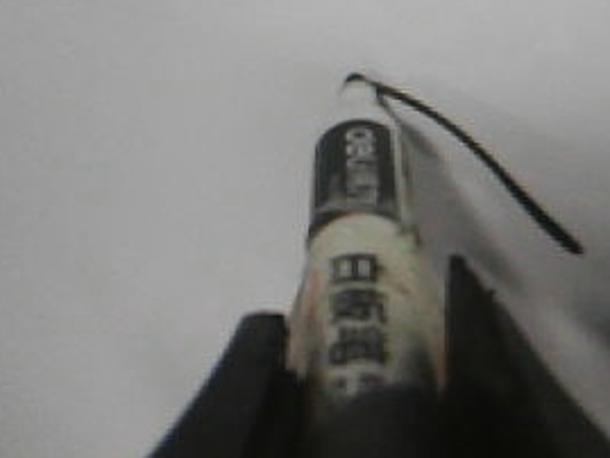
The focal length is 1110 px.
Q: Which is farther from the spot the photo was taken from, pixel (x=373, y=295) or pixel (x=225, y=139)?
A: Pixel (x=225, y=139).
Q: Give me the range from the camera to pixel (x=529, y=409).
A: 9.0 cm.
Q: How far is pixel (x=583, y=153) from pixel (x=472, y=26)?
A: 2.7 cm.
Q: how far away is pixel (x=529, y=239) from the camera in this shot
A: 18.2 cm.
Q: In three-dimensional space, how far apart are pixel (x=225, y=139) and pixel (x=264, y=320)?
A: 12.5 cm.
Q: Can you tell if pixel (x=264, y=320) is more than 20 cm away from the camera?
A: No.
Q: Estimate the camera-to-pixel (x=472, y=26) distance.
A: 17.3 cm.
